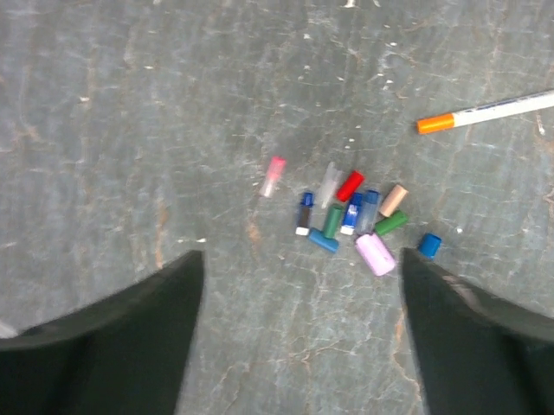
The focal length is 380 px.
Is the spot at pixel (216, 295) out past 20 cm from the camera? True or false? True
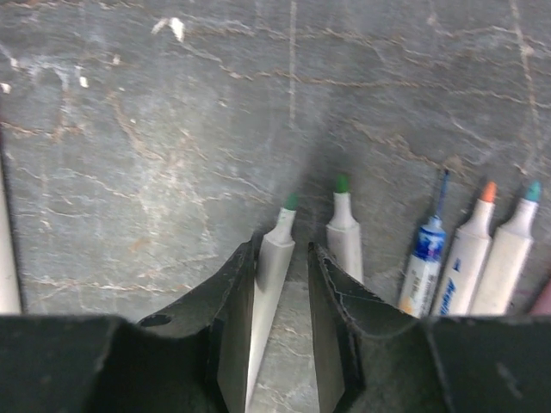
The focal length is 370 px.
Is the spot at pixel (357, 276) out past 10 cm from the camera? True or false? True
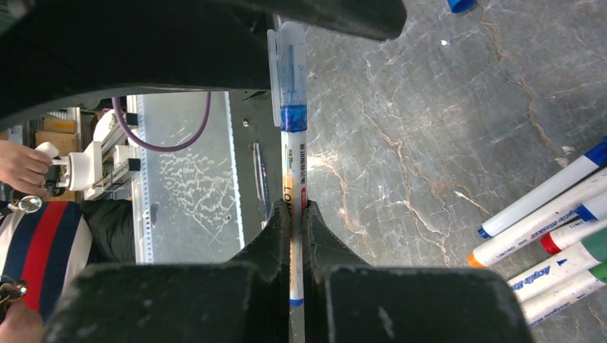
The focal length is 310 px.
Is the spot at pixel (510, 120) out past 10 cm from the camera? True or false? True
